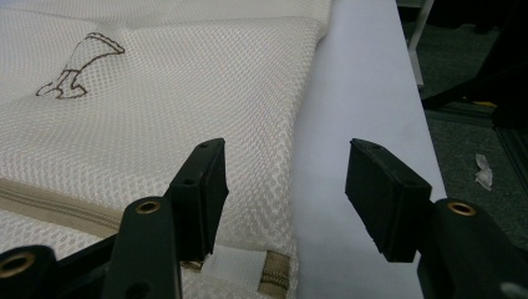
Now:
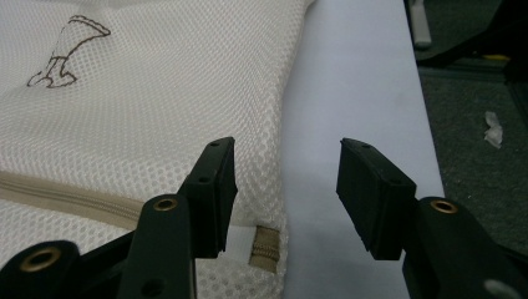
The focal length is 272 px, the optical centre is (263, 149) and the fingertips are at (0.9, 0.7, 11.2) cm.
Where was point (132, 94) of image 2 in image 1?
[142, 110]
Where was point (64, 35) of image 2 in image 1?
[79, 50]
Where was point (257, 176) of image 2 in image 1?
[269, 199]
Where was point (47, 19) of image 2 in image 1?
[64, 34]
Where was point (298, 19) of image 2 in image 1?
[310, 51]
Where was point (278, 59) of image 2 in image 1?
[292, 86]
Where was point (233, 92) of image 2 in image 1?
[244, 115]
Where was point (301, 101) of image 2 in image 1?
[312, 129]
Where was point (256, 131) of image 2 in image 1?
[269, 154]
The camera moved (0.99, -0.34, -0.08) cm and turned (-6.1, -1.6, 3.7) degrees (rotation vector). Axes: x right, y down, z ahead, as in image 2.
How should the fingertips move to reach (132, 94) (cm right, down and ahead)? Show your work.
Match in image 1: (142, 110)
Lens distortion: small
With the camera's turn undone = (142, 110) rotated by (6.1, 1.6, -3.7) degrees = (146, 88)
Disparity in x = 146 - 132 = 14 px
Pixels from centre = 146 - 263 = -117 px
Depth = (focal length * move right - pixels from centre * move ahead) / disparity = (272 * 0.99 - (-117) * (-0.08)) / 14 = (269.28 - 9.36) / 14 = 259.92 / 14 = 18.6 cm
Right of the camera = (x - centre x) * depth / focal length = (132 - 263) * 18.6 / 272 = -9.0 cm
Down from the camera = (y - centre y) * depth / focal length = (94 - 149) * 18.6 / 272 = -3.8 cm
From the fingertips = (right, down, depth) - fingertips = (-9.0, -3.8, 18.6) - (0.9, 0.7, 11.2) = (-9.9, -4.5, 7.4) cm
Between the fingers? no
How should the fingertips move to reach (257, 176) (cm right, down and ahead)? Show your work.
Match in image 1: (269, 199)
Lens distortion: small
With the camera's turn undone = (269, 199) rotated by (6.1, 1.6, -3.7) degrees = (279, 169)
Disparity in x = 279 - 257 = 22 px
Pixels from centre = 279 - 263 = 16 px
Depth = (focal length * move right - pixels from centre * move ahead) / disparity = (272 * 0.99 - 16 * (-0.08)) / 22 = (269.28 - (-1.28)) / 22 = 270.56 / 22 = 12.3 cm
Right of the camera = (x - centre x) * depth / focal length = (257 - 263) * 12.3 / 272 = -0.3 cm
Down from the camera = (y - centre y) * depth / focal length = (176 - 149) * 12.3 / 272 = 1.2 cm
From the fingertips = (right, down, depth) - fingertips = (-0.3, 1.2, 12.3) - (0.9, 0.7, 11.2) = (-1.2, 0.5, 1.1) cm
Between the fingers? maybe
